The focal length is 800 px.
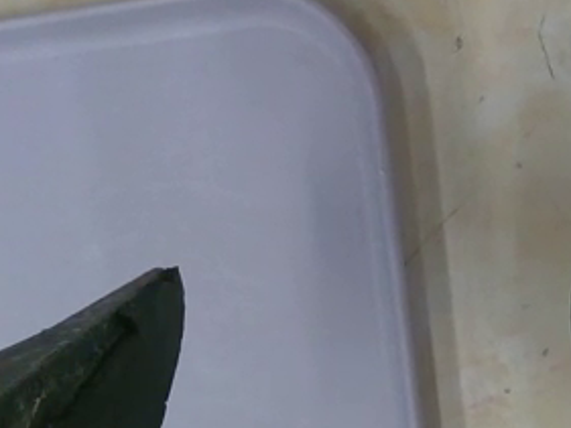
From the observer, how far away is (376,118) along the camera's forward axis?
19.8 cm

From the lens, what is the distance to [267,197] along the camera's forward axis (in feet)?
0.705

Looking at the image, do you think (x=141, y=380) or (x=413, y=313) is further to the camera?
(x=413, y=313)

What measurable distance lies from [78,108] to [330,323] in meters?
0.092

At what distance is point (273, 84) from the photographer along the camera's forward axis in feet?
0.685

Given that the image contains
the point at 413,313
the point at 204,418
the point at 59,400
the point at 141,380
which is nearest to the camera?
the point at 59,400

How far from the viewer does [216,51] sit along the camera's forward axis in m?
0.213

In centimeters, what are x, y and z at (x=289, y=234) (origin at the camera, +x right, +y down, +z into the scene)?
(0.2, 0.5, 21.4)

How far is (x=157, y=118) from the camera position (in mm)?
222

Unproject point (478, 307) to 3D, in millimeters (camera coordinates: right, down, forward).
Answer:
(50, 24, 201)

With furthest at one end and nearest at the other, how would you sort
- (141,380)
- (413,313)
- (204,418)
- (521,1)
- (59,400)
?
1. (204,418)
2. (413,313)
3. (521,1)
4. (141,380)
5. (59,400)

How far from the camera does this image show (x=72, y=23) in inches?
8.91

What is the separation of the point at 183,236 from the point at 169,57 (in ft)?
0.160

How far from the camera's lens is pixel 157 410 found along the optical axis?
14.2cm

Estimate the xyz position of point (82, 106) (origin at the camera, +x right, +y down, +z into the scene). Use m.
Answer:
(-0.056, -0.030, 0.230)

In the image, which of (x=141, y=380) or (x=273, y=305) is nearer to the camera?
(x=141, y=380)

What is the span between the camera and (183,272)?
8.95 inches

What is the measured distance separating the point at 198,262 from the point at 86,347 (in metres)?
0.115

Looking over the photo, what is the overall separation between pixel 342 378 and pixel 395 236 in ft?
0.140

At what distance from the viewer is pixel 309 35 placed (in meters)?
0.203

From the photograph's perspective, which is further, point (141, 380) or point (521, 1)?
point (521, 1)

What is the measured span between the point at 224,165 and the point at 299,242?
2.9cm
